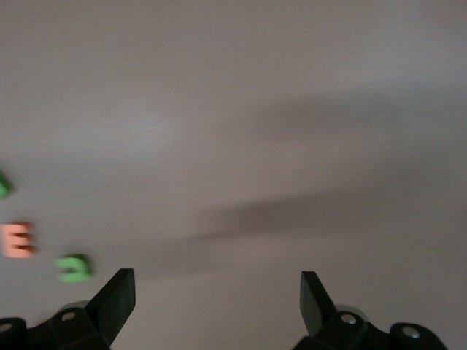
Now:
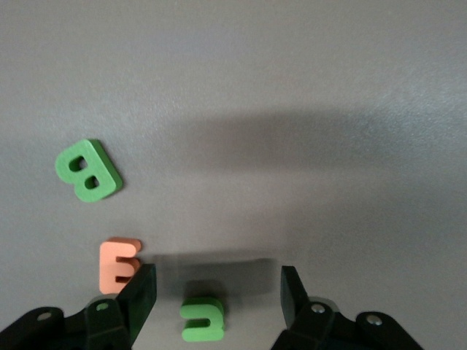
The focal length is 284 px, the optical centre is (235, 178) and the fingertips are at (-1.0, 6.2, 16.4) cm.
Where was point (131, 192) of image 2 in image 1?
[20, 193]
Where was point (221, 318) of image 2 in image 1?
[83, 266]
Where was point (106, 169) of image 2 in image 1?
out of view
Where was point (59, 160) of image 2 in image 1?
out of view
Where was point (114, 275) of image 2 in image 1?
[13, 244]
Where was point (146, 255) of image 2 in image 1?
[37, 232]
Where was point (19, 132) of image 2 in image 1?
out of view
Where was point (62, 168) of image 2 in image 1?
out of view
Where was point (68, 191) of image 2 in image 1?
out of view
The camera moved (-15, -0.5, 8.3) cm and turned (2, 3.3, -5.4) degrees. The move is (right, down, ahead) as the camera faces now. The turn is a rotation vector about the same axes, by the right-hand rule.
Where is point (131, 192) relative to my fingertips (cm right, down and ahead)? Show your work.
In image 1: (20, 193)
Lens distortion: small
With the camera's turn undone = (20, 193) rotated by (-2, -3.3, 5.4) degrees = (-8, 182)
Disparity in x = -8 - 131 = -139 px
Pixels from centre = -8 - 235 = -243 px
Depth = (focal length · move right - pixels from centre · move ahead) / disparity = (284 · (-15) - (-243) · 8.3) / (-139) = (-4260 - (-2016.9)) / (-139) = -2243.1 / (-139) = 16.1 cm
Right of the camera = (x - centre x) · depth / focal length = (131 - 235) · 16.1 / 284 = -5.9 cm
Down from the camera = (y - centre y) · depth / focal length = (192 - 178) · 16.1 / 284 = 0.8 cm
From the fingertips = (right, down, depth) - fingertips = (-5.9, 0.8, 16.1) - (-1.0, 6.2, 16.4) = (-4.9, -5.4, -0.3) cm
Between the fingers? no
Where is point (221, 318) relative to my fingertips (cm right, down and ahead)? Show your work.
In image 1: (83, 266)
Lens distortion: small
With the camera's turn undone = (83, 266) rotated by (-2, -3.3, 5.4) degrees = (51, 264)
Disparity in x = 51 - 221 = -170 px
Pixels from centre = 51 - 235 = -184 px
Depth = (focal length · move right - pixels from centre · move ahead) / disparity = (284 · (-15) - (-184) · 8.3) / (-170) = (-4260 - (-1527.2)) / (-170) = -2732.8 / (-170) = 16.1 cm
Right of the camera = (x - centre x) · depth / focal length = (221 - 235) · 16.1 / 284 = -0.8 cm
Down from the camera = (y - centre y) · depth / focal length = (318 - 178) · 16.1 / 284 = 7.9 cm
From the fingertips = (right, down, depth) - fingertips = (-0.8, 7.9, 16.1) - (-1.0, 6.2, 16.4) = (0.2, 1.7, -0.3) cm
Between the fingers? maybe
